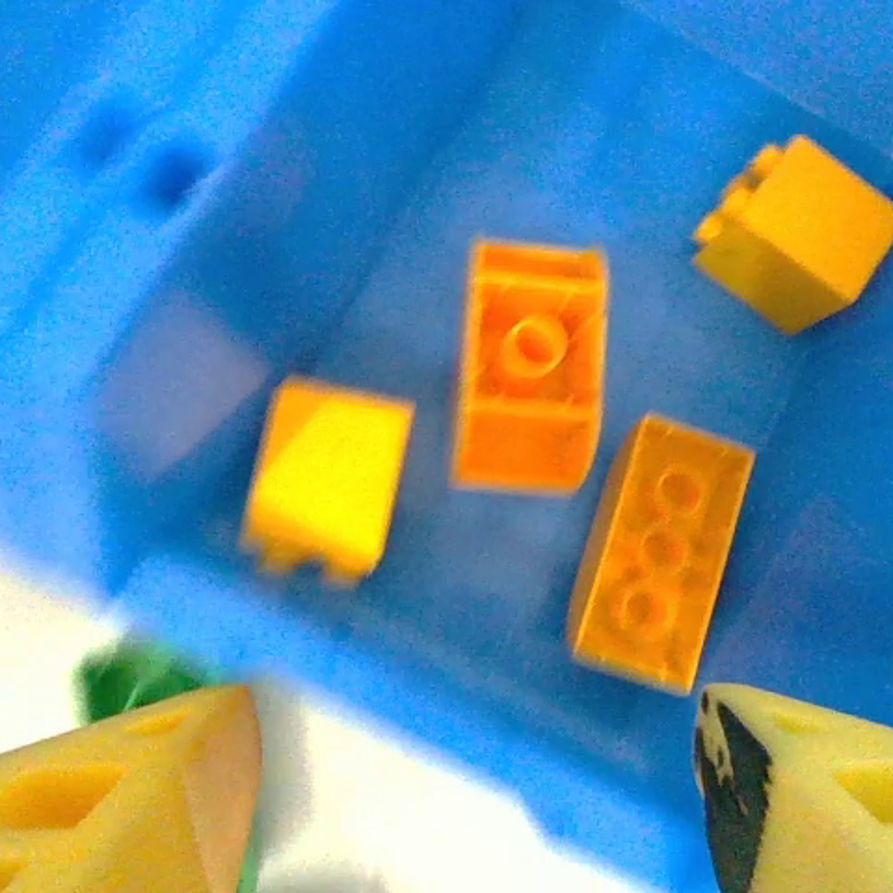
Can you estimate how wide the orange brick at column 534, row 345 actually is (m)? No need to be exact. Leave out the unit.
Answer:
0.03
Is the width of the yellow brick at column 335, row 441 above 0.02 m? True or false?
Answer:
true
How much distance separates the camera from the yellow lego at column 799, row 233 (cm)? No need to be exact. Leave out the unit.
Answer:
19
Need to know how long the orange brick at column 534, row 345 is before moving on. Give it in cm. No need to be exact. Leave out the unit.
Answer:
6
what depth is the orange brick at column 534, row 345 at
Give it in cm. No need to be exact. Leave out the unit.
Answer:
17
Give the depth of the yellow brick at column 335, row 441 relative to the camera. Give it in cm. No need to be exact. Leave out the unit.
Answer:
17
